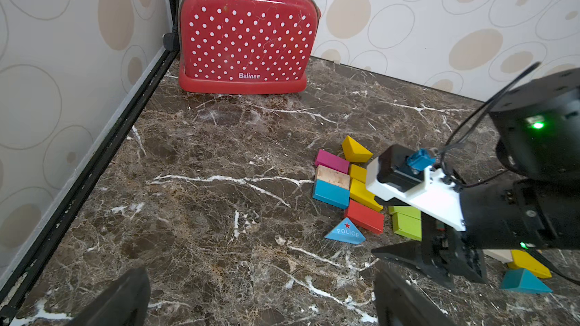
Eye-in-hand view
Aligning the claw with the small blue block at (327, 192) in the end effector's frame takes 11.7 centimetres right and 15.1 centimetres down.
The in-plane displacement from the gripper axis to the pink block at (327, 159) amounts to 12.8 centimetres right and 12.2 centimetres down.
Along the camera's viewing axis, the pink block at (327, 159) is 43.1 centimetres out.
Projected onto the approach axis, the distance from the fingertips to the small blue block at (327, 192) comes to 25.9 centimetres.
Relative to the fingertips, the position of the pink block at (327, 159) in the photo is higher.
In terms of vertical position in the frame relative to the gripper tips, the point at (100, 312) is further down.
